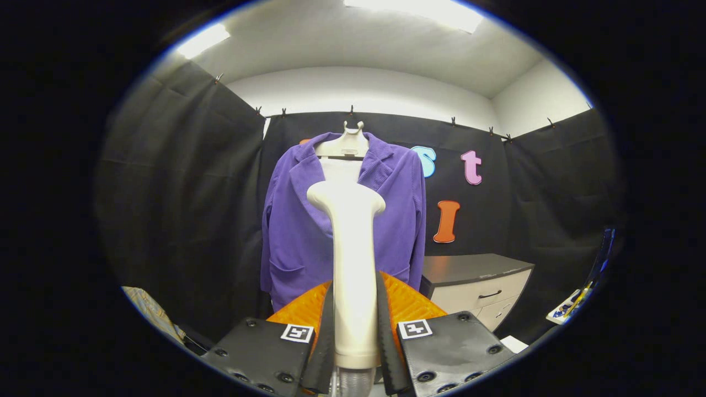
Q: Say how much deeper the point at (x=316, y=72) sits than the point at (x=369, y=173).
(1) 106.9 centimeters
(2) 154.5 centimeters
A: (1)
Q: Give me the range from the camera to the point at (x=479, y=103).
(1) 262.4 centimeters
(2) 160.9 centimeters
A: (2)
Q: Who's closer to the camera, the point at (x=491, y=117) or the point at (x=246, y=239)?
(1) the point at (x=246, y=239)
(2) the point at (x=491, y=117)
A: (1)
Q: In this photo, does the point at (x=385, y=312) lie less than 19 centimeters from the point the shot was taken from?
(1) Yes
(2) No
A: (1)
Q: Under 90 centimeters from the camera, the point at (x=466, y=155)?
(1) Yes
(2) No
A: (2)
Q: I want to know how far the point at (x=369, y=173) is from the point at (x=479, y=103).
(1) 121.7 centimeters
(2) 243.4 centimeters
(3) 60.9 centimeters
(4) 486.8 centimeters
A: (2)
